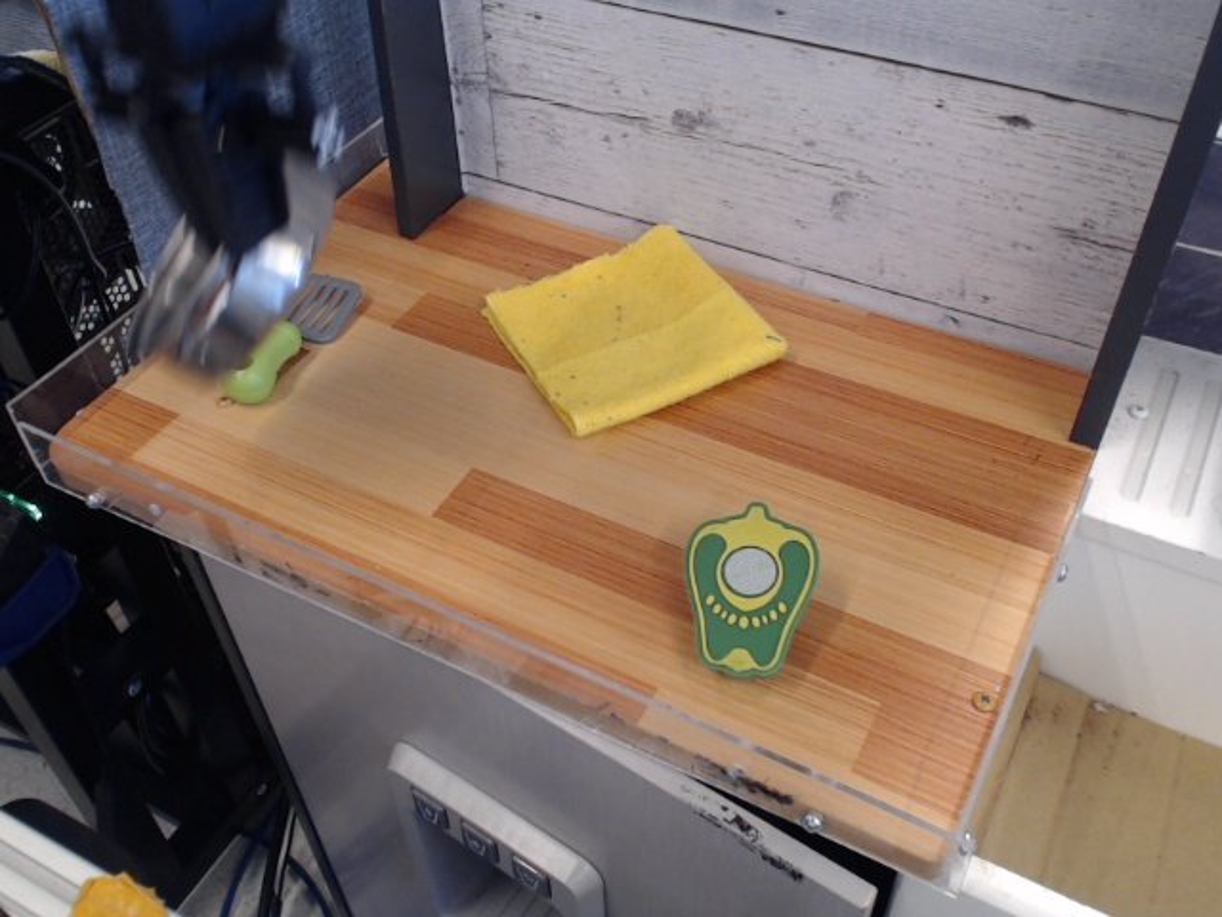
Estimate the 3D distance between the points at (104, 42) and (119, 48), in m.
0.010
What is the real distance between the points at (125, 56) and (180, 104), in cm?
2.0
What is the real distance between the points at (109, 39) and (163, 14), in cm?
4.2
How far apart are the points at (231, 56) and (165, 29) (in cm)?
2.0
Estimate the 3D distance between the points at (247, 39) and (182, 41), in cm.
1.8
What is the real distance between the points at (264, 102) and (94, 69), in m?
0.069
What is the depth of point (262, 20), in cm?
34.8
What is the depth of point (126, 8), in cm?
33.0
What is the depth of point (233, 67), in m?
0.326
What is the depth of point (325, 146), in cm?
33.7
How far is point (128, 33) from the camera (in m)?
0.336
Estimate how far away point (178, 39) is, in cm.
32.8
